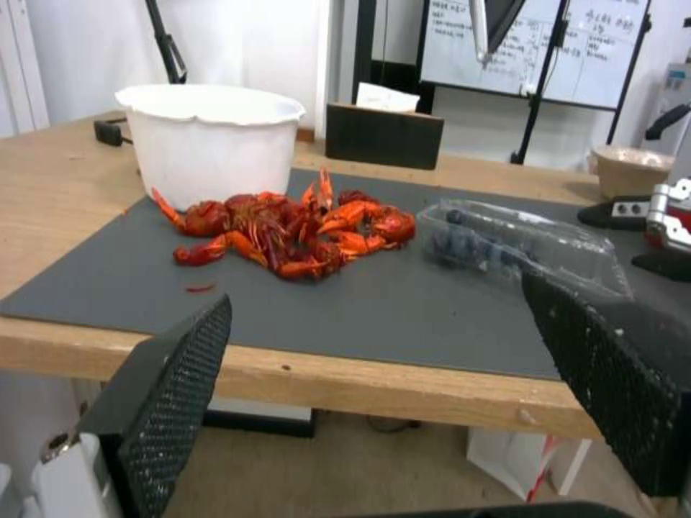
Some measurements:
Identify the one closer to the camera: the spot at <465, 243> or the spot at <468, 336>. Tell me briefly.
The spot at <468, 336> is in front.
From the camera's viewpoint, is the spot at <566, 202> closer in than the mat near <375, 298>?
no
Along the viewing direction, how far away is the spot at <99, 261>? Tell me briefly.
Looks like 324 millimeters.
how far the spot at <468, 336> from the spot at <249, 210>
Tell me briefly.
239 millimeters
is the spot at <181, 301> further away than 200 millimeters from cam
yes
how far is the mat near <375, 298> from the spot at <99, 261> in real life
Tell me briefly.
My estimate is 257 millimeters.
